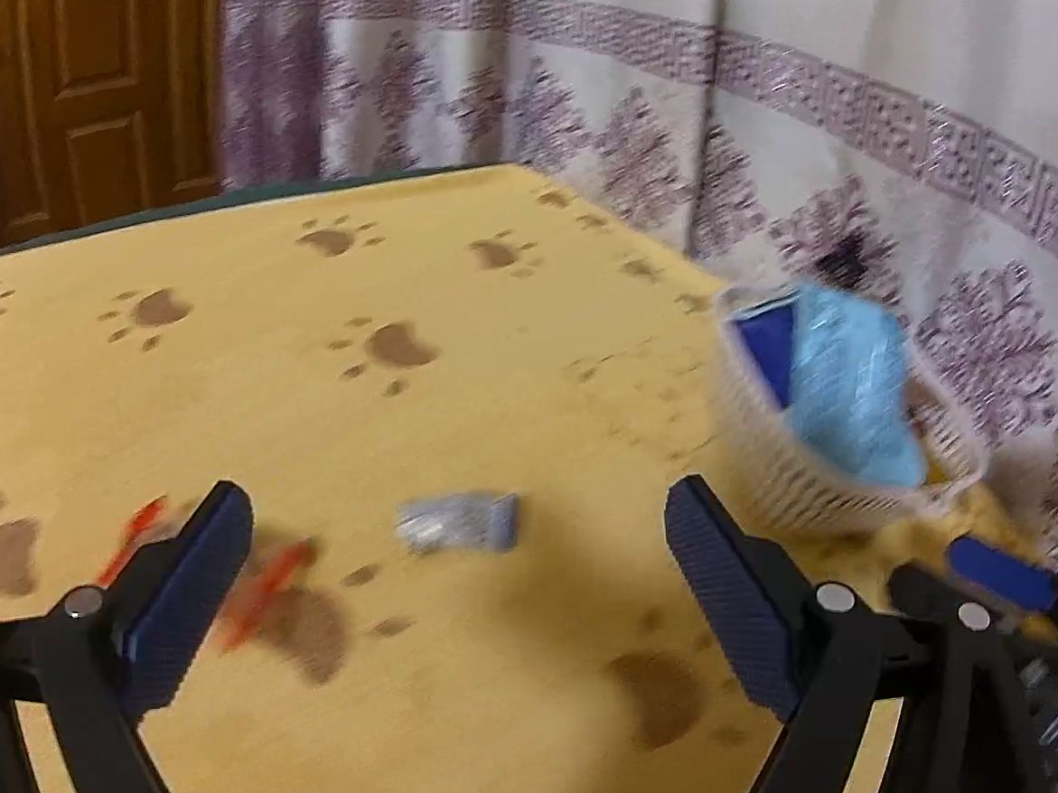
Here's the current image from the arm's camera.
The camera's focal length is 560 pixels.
### What length does the small grey snack have? In millimetres, please. Format: JSON
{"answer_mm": 53}

### How far off is the small grey snack from whoever took this picture? In millimetres, please. Format: JSON
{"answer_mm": 230}

### Find the real distance, not the image one, between the small grey snack at x=465, y=517 and the white basket at x=802, y=493. In millimetres, please. Format: JSON
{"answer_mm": 151}

